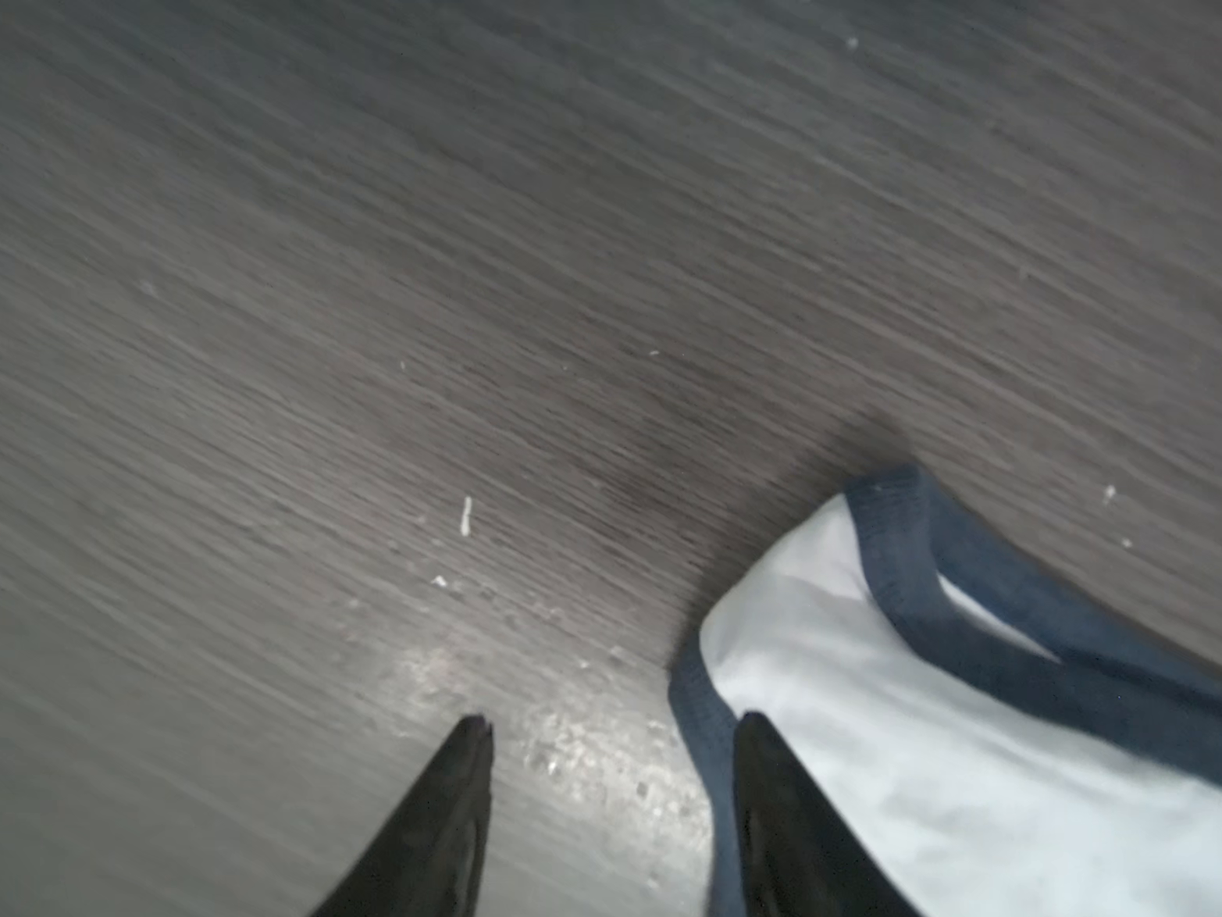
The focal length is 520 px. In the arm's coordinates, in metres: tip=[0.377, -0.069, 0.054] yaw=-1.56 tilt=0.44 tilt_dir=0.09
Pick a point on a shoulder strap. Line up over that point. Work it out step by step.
Shoulder strap: at (895, 520)
Where the gripper would land: (601, 656)
Gap right in the picture ~ 0.071 m
Gap up in the picture ~ 0.034 m
Picture right, in the arm's axes = (cos(yaw), sin(yaw)) = (cos(-1.56), sin(-1.56)) = (0.011, -1.000)
Picture up, in the arm's axes = (-sin(yaw), cos(yaw)) = (1.000, 0.011)
Move = gap right * picture right + gap up * picture up = 0.071 * (0.011, -1.000) + 0.034 * (1.000, 0.011) = (0.035, -0.071) m
Target = tip + move = (0.377, -0.069) + (0.035, -0.071) = (0.412, -0.140) m
Length of the move = sqrt(0.035**2 + (-0.071)**2) = 0.079 m
Lined up already (within 0.02 m)? 0.079 >= 0.02, so no
